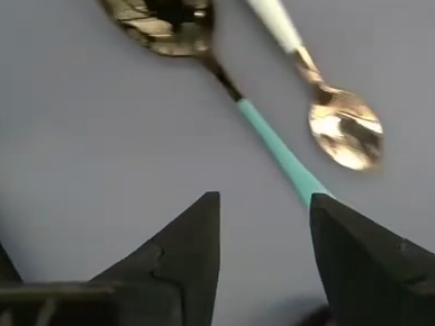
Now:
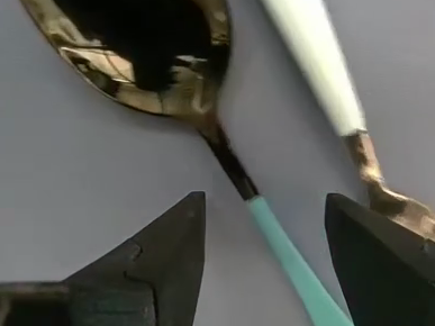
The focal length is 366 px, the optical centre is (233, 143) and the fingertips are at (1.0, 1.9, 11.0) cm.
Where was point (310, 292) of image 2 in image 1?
[288, 162]
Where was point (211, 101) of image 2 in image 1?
[208, 42]
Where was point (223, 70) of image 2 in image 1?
[211, 21]
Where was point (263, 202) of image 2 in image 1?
[248, 102]
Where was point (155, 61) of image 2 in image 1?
[173, 22]
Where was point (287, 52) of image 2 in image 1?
[247, 6]
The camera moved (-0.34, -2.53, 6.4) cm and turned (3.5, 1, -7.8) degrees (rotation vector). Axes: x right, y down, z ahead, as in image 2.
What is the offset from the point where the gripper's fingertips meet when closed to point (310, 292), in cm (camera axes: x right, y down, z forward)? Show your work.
Match in image 1: (288, 162)
Lens distortion: small
With the camera's turn undone = (288, 162) rotated by (-3.5, -1, 7.8) degrees = (277, 191)
Shift in y = 191 - 292 = -101 px
Pixels from centre = 191 - 143 = 48 px
Depth = (focal length · move down - pixels from centre · move ahead) / shift = (366 · (-2.53) - 48 · 6.4) / (-101) = (-925.98 - 307.2) / (-101) = -1233.18 / (-101) = 12.2 cm
Right of the camera = (x - centre x) · depth / focal length = (310 - 233) · 12.2 / 366 = 2.6 cm
Down from the camera = (y - centre y) · depth / focal length = (292 - 143) · 12.2 / 366 = 5.0 cm
From the fingertips = (right, down, depth) - fingertips = (2.6, 5.0, 12.2) - (1.0, 1.9, 11.0) = (1.6, 3.1, 1.2) cm
Would closing now pinch that exact spot? no
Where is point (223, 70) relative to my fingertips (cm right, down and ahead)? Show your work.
Match in image 1: (211, 21)
Lens distortion: small
With the camera's turn undone = (211, 21) rotated by (-3.5, -1, 7.8) degrees = (220, 43)
Shift in y = 43 - 70 = -27 px
Pixels from centre = 43 - 143 = -100 px
Depth = (focal length · move down - pixels from centre · move ahead) / shift = (366 · (-2.53) - (-100) · 6.4) / (-27) = (-925.98 - (-640)) / (-27) = -285.98 / (-27) = 10.6 cm
Right of the camera = (x - centre x) · depth / focal length = (223 - 233) · 10.6 / 366 = -0.3 cm
Down from the camera = (y - centre y) · depth / focal length = (70 - 143) · 10.6 / 366 = -2.1 cm
From the fingertips = (right, down, depth) - fingertips = (-0.3, -2.1, 10.6) - (1.0, 1.9, 11.0) = (-1.3, -4.0, -0.4) cm
Would closing now pinch that exact spot? no
